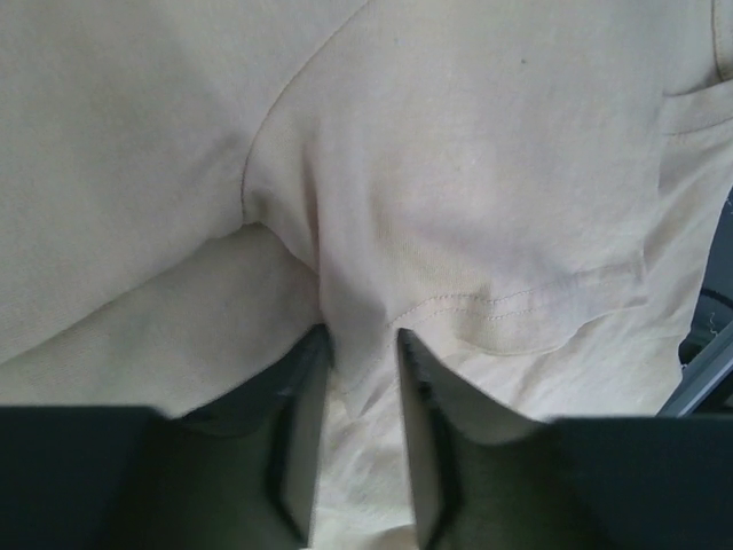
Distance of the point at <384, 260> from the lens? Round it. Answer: About 15 cm from the camera.
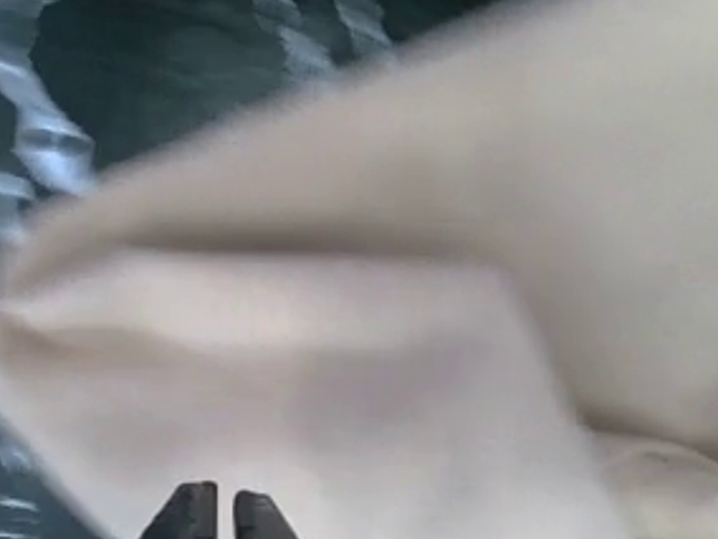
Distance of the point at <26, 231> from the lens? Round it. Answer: About 22 cm from the camera.
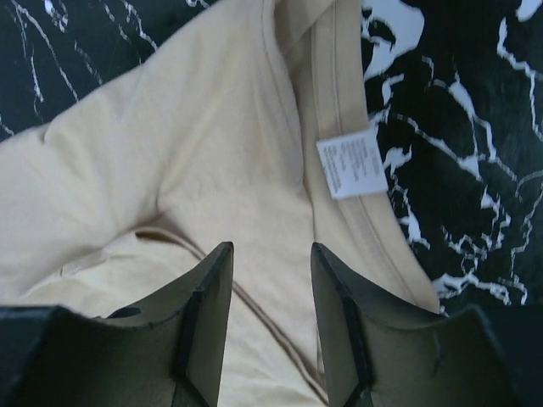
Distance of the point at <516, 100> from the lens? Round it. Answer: About 14 cm from the camera.
